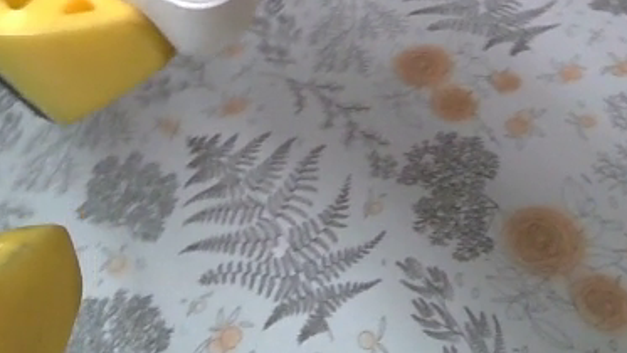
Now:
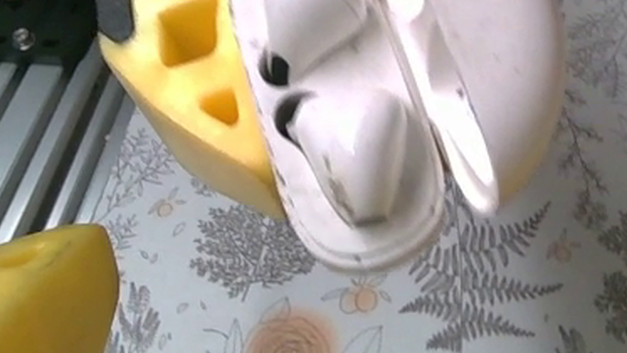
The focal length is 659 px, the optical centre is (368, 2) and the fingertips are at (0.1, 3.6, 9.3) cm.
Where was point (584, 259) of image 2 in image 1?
[393, 202]
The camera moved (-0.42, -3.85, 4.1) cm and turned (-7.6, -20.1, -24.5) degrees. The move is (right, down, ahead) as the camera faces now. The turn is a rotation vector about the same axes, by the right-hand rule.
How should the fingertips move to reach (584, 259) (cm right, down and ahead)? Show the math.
Match in image 1: (393, 202)
Lens distortion: small
Corrected for the turn = (393, 202) rotated by (7.6, 20.1, 24.5) degrees = (554, 162)
Shift in y = 162 - 259 = -97 px
Pixels from centre = 162 - 2 = 160 px
Depth = (focal length × move down - pixels from centre × move ahead) / shift = (659 × (-3.85) - 160 × 4.1) / (-97) = (-2537.15 - 656) / (-97) = -3193.15 / (-97) = 32.9 cm
Right of the camera ≈ 10.9 cm
Down from the camera ≈ 13.0 cm
Offset = (right, down, depth) - fingertips = (10.9, 13.0, 32.9) - (0.1, 3.6, 9.3) = (10.8, 9.4, 23.6) cm
Between the fingers? no
